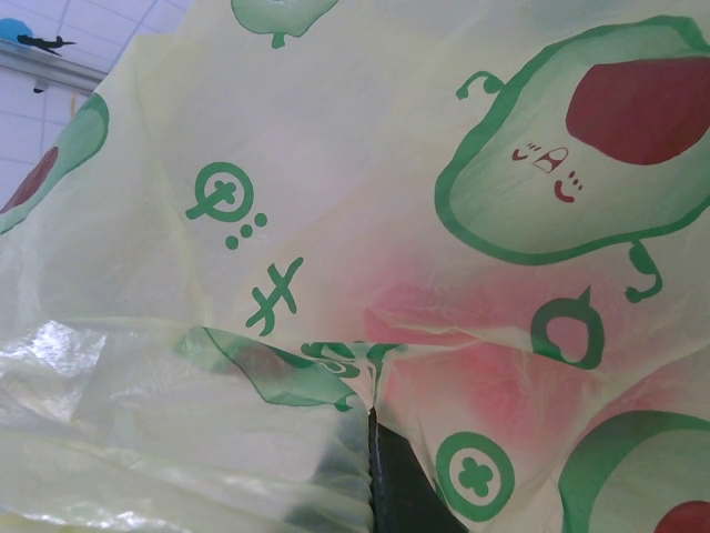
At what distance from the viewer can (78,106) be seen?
70.5 centimetres

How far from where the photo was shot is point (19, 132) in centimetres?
65.3

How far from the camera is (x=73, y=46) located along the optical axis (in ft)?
2.07

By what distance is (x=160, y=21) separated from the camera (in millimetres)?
569
